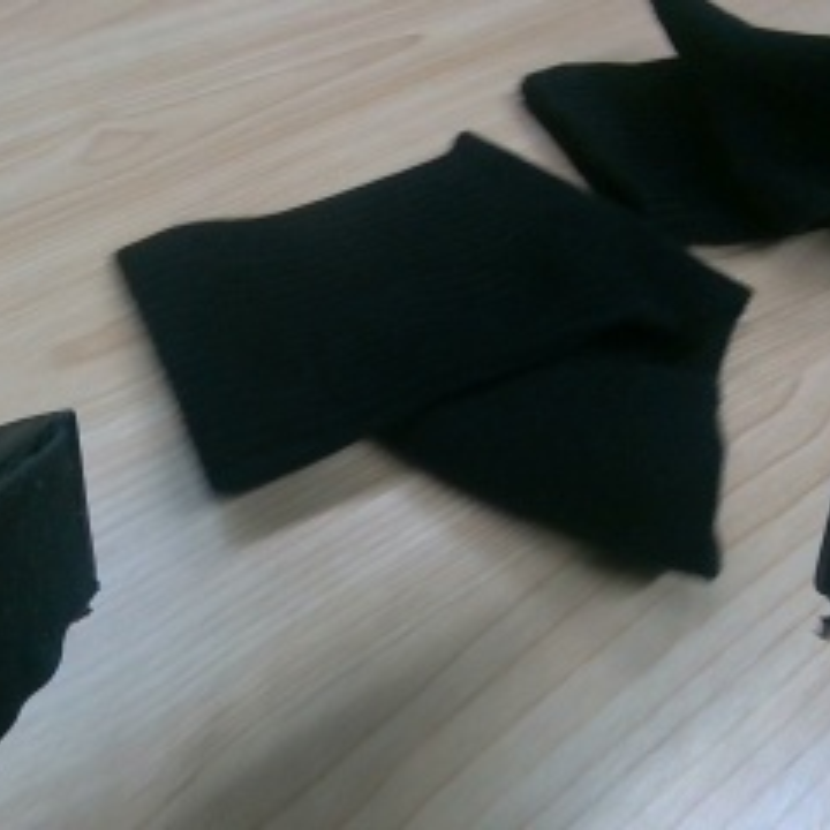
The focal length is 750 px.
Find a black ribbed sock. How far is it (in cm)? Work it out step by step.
Position in the image: (423, 306)
Edges: (126, 276), (712, 376)
Apparent size = √((712 - 126)² + (376 - 276)²) = 594 px
Actual size ≈ 13.9 cm
Distance from the camera = focal length · actual size / apparent size = 750 · 13.9 / 594 = 17.6 cm
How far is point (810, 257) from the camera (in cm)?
20.3
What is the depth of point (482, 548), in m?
0.155
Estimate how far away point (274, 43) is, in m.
0.228
